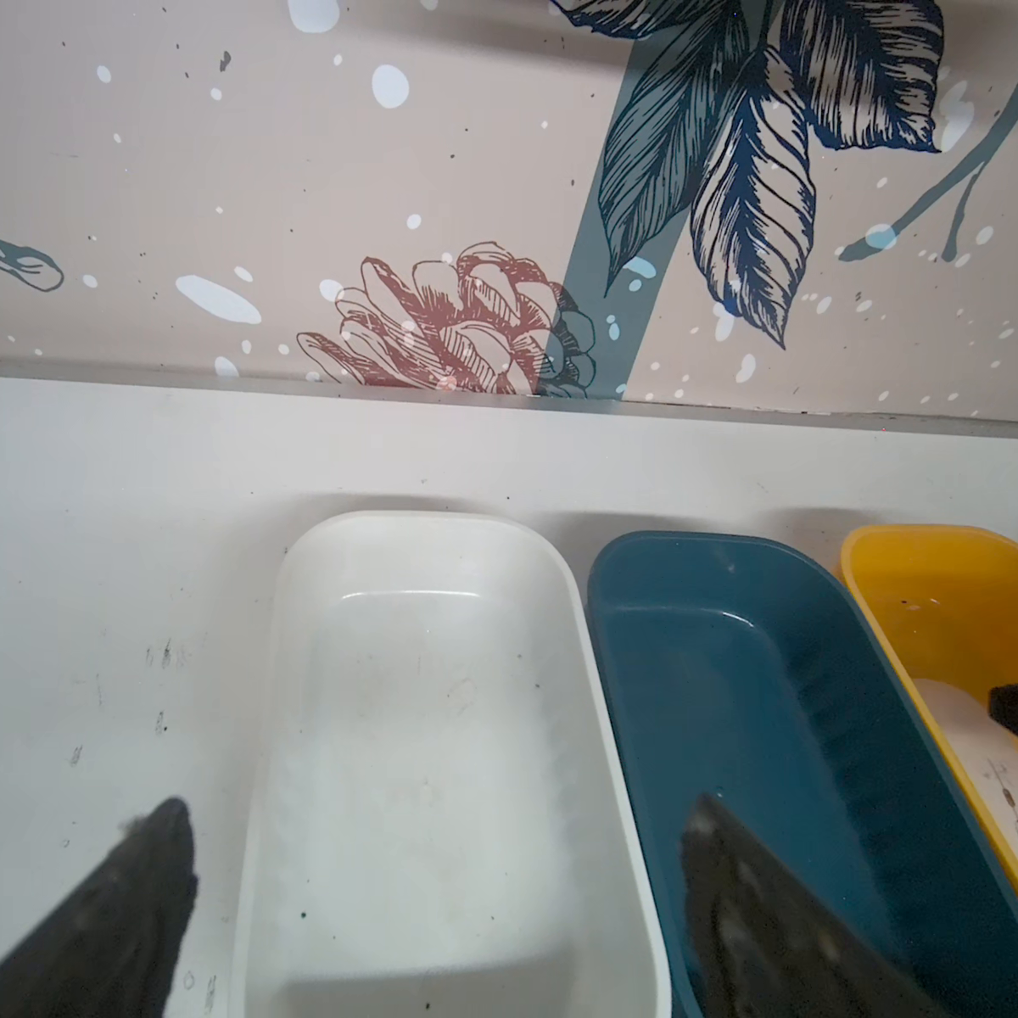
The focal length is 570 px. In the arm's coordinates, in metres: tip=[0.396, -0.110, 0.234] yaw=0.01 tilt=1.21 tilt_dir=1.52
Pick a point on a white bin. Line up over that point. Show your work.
White bin: at (417, 529)
Where the gripper would land: (362, 962)
Offset right in the image ≈ 0.014 m
Offset up in the image ≈ 0.188 m
Image right, in the arm's axes = (cos(yaw), sin(yaw)) = (cos(0.01), sin(0.01)) = (1.000, 0.010)
Image up, in the arm's axes = (-sin(yaw), cos(yaw)) = (-0.010, 1.000)
Move = offset right × image right + offset up × image up = 0.014 × (1.000, 0.010) + 0.188 × (-0.010, 1.000) = (0.012, 0.188) m
New position = tip + move = (0.396, -0.110) + (0.012, 0.188) = (0.408, 0.078) m
Length of the move = √(0.012² + 0.188²) = 0.188 m
Lined up already (within 0.02 m)? 0.188 ≥ 0.02, so no
